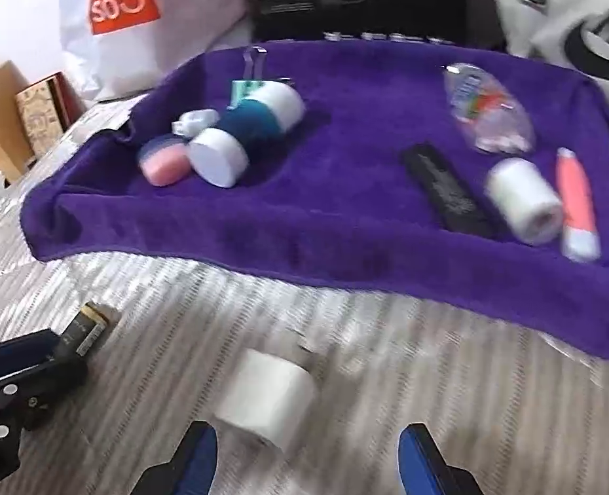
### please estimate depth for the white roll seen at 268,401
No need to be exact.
124 mm

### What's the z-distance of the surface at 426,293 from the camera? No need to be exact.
160 mm

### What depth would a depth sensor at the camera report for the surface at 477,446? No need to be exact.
121 mm

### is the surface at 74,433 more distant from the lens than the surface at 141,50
nope

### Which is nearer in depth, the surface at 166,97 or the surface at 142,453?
the surface at 142,453

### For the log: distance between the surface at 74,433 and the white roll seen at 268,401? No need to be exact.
108 mm

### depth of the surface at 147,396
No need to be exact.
161 mm

